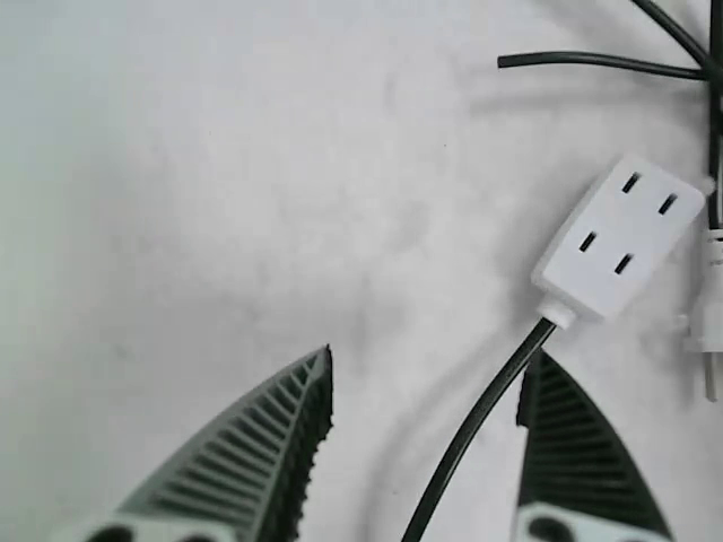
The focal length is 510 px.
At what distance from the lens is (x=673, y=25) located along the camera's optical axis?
161mm

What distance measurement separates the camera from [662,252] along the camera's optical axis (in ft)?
0.495

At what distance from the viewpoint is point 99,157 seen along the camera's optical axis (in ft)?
0.686

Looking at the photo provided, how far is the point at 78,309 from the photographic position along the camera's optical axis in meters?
0.207

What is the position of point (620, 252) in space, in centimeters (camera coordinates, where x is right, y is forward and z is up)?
(7.8, 15.5, 0.6)

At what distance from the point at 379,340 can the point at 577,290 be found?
0.068 metres

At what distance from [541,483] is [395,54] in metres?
0.157

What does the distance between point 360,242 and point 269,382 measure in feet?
0.288

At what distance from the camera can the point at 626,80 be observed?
174mm

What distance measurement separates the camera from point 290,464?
0.092 m

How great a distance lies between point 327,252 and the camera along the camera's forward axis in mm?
189

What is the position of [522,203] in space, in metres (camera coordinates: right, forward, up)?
(0.056, 0.178, 0.024)

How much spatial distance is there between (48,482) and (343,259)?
0.150 m

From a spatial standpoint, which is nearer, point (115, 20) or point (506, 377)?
point (506, 377)

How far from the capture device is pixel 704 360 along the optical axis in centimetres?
16.4

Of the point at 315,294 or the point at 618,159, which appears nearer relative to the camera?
the point at 618,159

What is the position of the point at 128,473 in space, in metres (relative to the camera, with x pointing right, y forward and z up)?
(-0.090, 0.198, -0.078)

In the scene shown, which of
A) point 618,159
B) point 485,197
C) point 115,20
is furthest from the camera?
point 115,20

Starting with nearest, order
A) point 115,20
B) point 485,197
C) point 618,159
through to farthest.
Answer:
point 618,159 < point 485,197 < point 115,20

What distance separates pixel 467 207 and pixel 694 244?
7.4 cm

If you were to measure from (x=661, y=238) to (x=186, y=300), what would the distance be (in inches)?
6.48

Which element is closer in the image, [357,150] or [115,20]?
[357,150]

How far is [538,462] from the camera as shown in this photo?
0.295 feet
